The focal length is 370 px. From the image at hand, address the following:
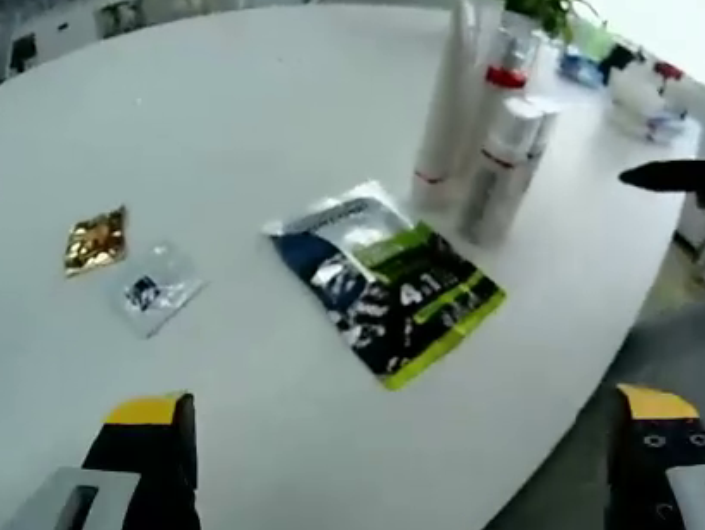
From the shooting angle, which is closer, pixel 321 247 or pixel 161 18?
pixel 321 247

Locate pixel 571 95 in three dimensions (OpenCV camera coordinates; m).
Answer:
(0.496, -0.385, 0.663)

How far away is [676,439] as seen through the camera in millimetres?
55

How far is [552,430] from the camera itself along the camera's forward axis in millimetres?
192

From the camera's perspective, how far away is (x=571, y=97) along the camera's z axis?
2.155 feet

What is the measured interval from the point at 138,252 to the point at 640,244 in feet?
1.66

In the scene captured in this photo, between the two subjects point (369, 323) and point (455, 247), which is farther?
point (455, 247)

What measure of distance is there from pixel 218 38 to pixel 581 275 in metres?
0.79

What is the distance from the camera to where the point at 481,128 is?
0.874 feet

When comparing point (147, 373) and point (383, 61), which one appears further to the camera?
point (383, 61)

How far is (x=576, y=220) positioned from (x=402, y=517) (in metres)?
0.34

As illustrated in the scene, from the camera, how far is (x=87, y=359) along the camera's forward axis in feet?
0.63

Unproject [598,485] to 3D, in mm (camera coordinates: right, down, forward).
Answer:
(151, 146, 162)

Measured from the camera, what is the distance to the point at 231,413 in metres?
0.19

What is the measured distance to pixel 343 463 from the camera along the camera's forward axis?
0.18 metres

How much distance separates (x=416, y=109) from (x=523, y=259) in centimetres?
27.7

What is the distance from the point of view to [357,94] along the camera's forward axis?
18.78 inches

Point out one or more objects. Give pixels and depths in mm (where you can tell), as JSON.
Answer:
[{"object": "green-and-black sachet pack", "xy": [393, 283], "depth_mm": 257}, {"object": "tall white tube", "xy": [454, 92], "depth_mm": 234}, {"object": "gold sachet", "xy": [97, 239], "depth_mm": 258}, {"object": "small clear sachet", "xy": [157, 287]}, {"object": "white table", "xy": [200, 109], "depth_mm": 411}]
